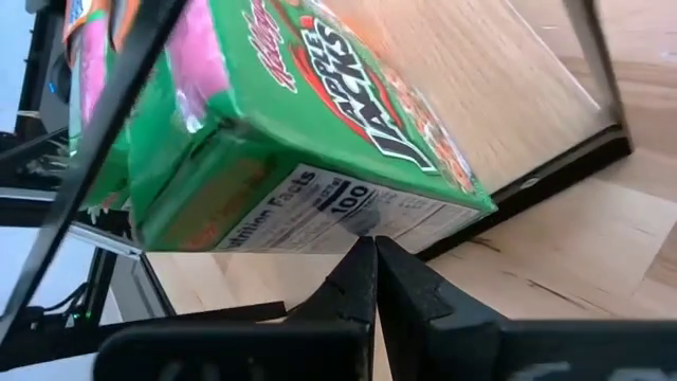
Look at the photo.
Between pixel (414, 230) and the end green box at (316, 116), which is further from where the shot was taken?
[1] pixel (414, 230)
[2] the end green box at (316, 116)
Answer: [1] pixel (414, 230)
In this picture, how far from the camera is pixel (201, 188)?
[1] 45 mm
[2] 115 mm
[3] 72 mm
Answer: [3] 72 mm
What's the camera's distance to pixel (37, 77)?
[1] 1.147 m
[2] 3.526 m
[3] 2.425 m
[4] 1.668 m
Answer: [3] 2.425 m
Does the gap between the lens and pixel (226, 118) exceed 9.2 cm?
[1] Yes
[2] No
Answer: [2] No
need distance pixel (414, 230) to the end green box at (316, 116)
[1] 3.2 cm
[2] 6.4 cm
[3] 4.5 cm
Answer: [2] 6.4 cm
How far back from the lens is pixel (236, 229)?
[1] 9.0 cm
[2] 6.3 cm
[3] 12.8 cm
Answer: [1] 9.0 cm
